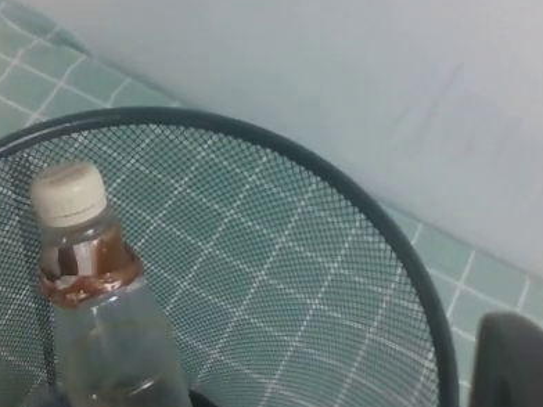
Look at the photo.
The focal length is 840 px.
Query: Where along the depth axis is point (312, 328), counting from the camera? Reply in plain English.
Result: 58.3 cm from the camera.
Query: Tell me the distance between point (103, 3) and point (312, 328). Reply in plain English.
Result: I get 28.3 cm.
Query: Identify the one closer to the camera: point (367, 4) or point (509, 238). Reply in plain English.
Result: Point (367, 4), it seems.
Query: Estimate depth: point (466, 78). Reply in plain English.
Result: Approximately 52.1 cm.
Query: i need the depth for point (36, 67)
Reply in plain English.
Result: I'd estimate 72.3 cm.
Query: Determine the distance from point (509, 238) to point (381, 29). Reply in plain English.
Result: Around 18.3 cm.
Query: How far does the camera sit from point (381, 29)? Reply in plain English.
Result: I'd estimate 52.2 cm.
